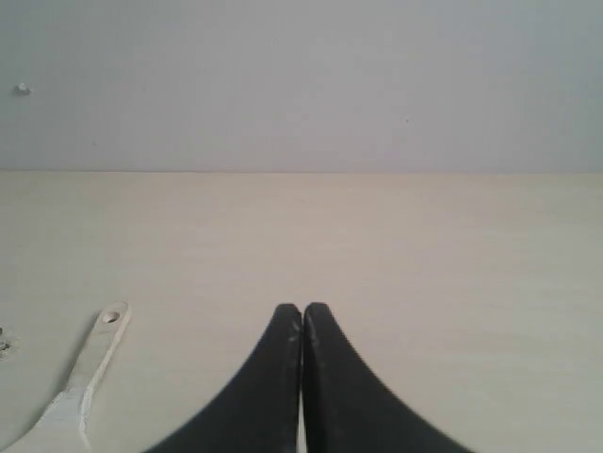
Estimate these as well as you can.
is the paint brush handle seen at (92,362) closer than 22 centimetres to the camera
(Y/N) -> N
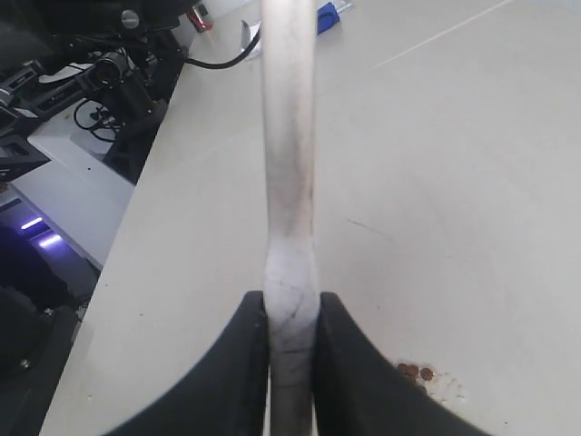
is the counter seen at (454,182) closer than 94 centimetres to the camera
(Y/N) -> Y
